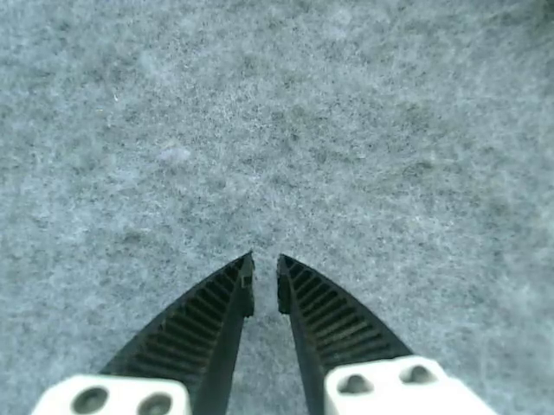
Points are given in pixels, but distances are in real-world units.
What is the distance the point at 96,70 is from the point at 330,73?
84 mm

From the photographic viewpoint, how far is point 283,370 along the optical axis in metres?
0.132

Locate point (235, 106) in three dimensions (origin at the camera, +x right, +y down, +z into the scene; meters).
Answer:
(-0.015, -0.036, 0.138)

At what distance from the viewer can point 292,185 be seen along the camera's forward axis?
0.442 feet

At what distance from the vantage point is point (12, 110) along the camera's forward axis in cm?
14.4

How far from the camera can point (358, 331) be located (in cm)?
8.9

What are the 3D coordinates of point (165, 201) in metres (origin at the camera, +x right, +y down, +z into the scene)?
(-0.039, -0.002, 0.138)

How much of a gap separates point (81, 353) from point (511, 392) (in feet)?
0.473

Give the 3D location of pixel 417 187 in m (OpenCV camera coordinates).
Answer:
(0.047, -0.007, 0.131)

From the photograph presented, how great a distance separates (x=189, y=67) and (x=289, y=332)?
0.099 meters

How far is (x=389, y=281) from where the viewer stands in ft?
0.428

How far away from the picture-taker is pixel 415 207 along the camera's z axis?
13.1cm

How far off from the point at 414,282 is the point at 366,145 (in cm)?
4.8

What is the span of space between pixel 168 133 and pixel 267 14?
55mm

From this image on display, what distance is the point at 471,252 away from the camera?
129mm

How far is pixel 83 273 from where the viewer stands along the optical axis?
0.139 m

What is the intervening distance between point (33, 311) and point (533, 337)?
0.558 feet

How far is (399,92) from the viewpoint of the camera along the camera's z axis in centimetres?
13.4
